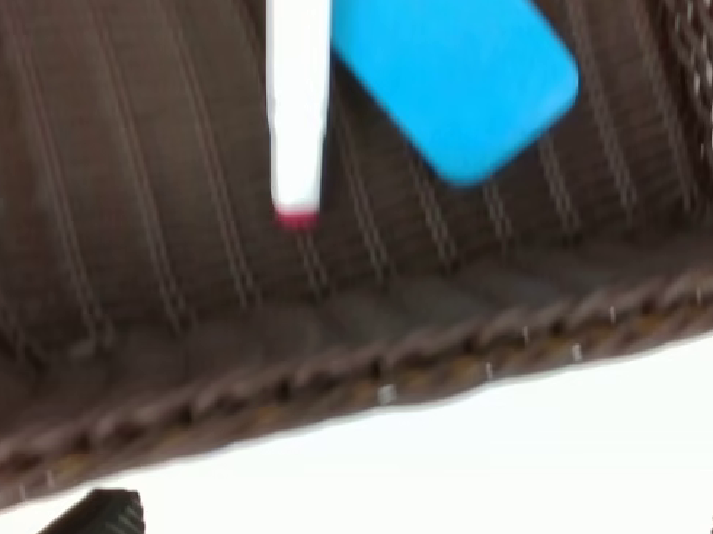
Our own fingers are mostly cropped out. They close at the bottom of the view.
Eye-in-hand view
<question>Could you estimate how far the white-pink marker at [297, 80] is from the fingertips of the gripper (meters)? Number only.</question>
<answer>0.151</answer>
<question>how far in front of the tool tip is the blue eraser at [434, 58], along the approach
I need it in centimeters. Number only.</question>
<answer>15.3</answer>
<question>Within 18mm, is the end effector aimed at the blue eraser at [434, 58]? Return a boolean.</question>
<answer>false</answer>
